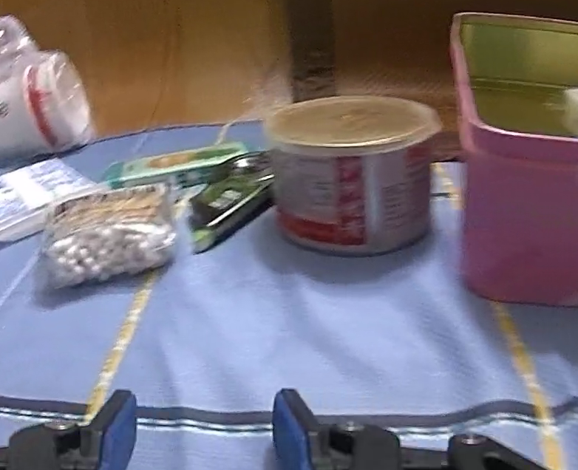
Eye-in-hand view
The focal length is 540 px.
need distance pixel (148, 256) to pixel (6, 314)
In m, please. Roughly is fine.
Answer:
0.07
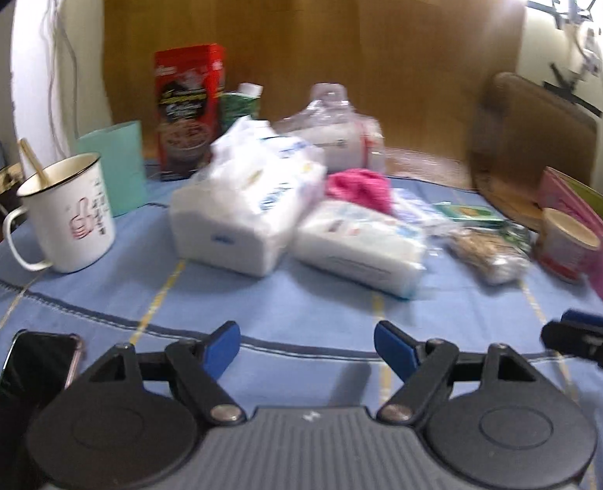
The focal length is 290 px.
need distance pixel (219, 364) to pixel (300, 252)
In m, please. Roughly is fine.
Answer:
0.12
